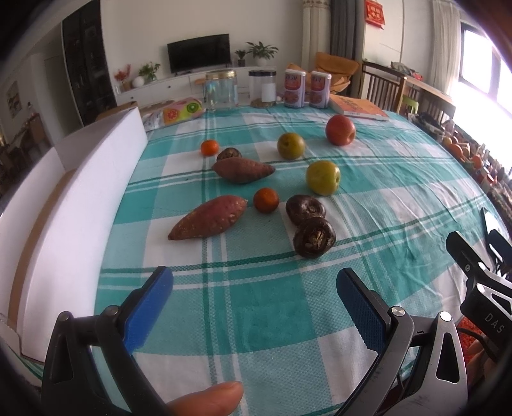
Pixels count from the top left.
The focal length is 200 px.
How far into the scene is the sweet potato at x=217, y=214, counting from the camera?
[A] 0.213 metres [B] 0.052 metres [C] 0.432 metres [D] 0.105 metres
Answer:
A
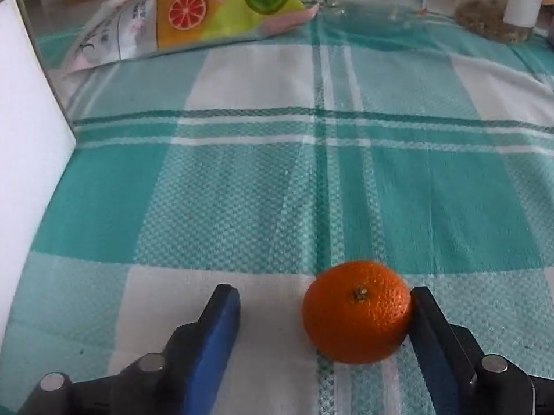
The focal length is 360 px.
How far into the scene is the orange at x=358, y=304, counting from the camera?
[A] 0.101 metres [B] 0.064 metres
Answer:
A
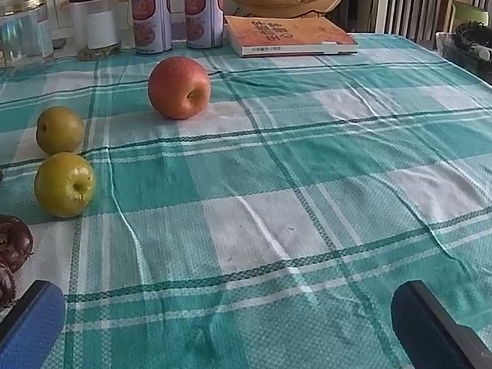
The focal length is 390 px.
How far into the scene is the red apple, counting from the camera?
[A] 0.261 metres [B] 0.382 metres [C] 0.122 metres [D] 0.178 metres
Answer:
B
